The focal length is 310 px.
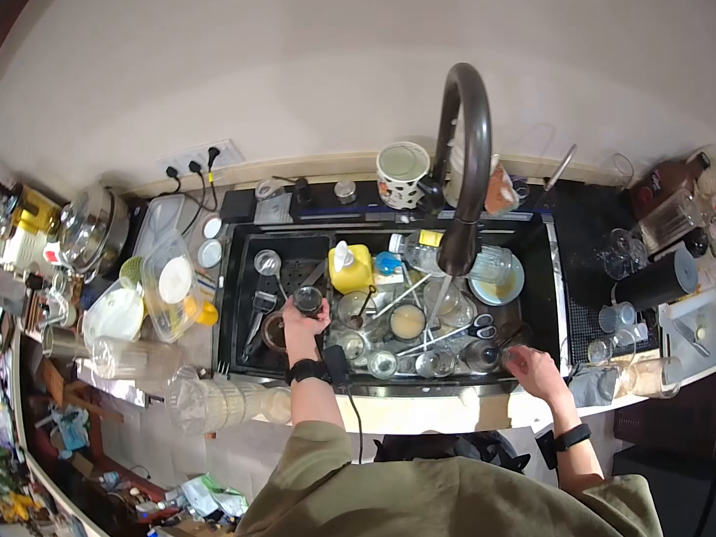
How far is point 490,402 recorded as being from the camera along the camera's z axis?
0.498 meters

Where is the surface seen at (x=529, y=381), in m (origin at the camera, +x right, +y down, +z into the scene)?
(0.281, 0.188, 0.424)

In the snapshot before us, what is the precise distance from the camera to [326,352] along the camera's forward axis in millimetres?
456

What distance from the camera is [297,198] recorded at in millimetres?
625

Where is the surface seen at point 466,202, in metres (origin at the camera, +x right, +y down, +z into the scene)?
(0.106, -0.065, 0.283)

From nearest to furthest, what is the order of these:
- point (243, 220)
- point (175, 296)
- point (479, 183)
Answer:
point (479, 183) < point (175, 296) < point (243, 220)

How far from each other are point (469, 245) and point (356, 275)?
292 millimetres

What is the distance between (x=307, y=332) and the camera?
515mm

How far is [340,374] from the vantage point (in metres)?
0.440

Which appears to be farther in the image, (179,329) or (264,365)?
(264,365)

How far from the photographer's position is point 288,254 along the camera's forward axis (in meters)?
0.743

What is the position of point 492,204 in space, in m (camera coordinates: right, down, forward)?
(0.260, -0.127, 0.548)

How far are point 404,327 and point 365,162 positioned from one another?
0.374 meters

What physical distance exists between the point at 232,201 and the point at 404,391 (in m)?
0.598

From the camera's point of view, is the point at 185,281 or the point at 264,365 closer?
the point at 185,281

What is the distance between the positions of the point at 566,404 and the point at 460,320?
0.386 meters

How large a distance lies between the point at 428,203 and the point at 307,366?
0.362 meters

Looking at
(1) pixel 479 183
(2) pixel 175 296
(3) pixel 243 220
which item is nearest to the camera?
(1) pixel 479 183

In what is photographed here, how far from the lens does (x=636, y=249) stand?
43.2cm

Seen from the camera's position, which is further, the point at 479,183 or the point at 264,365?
the point at 264,365

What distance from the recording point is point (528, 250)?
644mm

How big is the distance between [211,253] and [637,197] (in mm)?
1047

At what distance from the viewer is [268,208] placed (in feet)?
2.110
